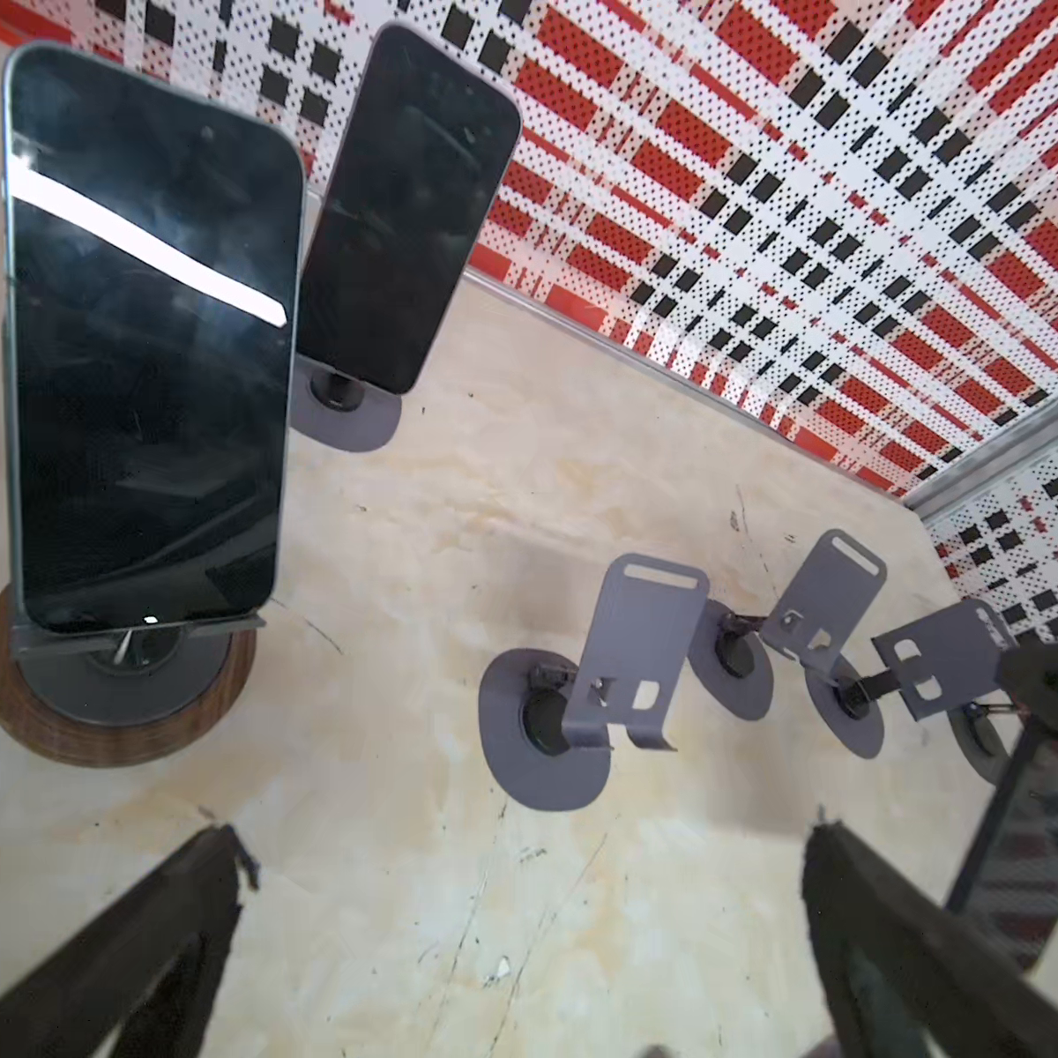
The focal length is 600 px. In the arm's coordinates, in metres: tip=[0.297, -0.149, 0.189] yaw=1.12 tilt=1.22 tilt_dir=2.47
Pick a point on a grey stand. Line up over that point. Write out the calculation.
Grey stand: pixel (346, 413)
Where the gripper would land: (263, 976)
Offset right in the picture ~ -0.020 m, ignoring height (the point only appears right of the landing spot because of the viewpoint)
Offset up in the picture ~ 0.266 m
Picture right, in the arm's axes = (cos(yaw), sin(yaw)) = (cos(1.12), sin(1.12)) = (0.436, 0.900)
Picture up, in the arm's axes = (-sin(yaw), cos(yaw)) = (-0.900, 0.436)
Move = offset right * picture right + offset up * picture up = -0.020 * (0.436, 0.900) + 0.266 * (-0.900, 0.436) = (-0.248, 0.098) m
New position = tip + move = (0.297, -0.149) + (-0.248, 0.098) = (0.049, -0.051) m
Length of the move = sqrt((-0.248)**2 + 0.098**2) = 0.267 m
Lined up before moving (within 0.02 m)? 0.267 >= 0.02, so no
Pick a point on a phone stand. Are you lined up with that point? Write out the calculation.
Phone stand: pixel (540, 769)
Where the gripper would land: (263, 976)
Offset right in the picture ~ 0.117 m
Offset up in the picture ~ 0.086 m
Picture right, in the arm's axes = (cos(yaw), sin(yaw)) = (cos(1.12), sin(1.12)) = (0.436, 0.900)
Picture up, in the arm's axes = (-sin(yaw), cos(yaw)) = (-0.900, 0.436)
Move = offset right * picture right + offset up * picture up = 0.117 * (0.436, 0.900) + 0.086 * (-0.900, 0.436) = (-0.026, 0.143) m
New position = tip + move = (0.297, -0.149) + (-0.026, 0.143) = (0.271, -0.006) m
Length of the move = sqrt((-0.026)**2 + 0.143**2) = 0.145 m
Lined up (within 0.02 m)? 0.145 >= 0.02, so no
